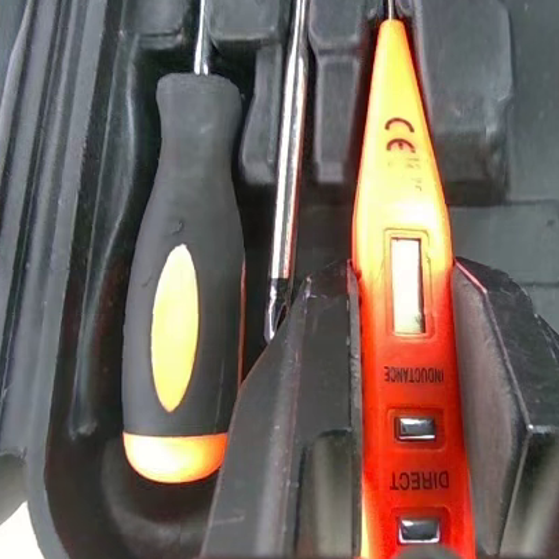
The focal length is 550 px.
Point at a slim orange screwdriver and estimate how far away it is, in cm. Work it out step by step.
Location: (401, 288)
Edge pixels: (353, 265), (452, 262)
Size in the image = √((452 - 353)² + (265 - 262)²) = 99 px
True size ≈ 1.7 cm
Depth = focal length · true size / size in the image = 550 · 1.7 / 99 = 9.4 cm
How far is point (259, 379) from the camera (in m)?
0.07
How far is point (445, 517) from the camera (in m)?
0.08
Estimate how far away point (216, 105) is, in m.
0.12
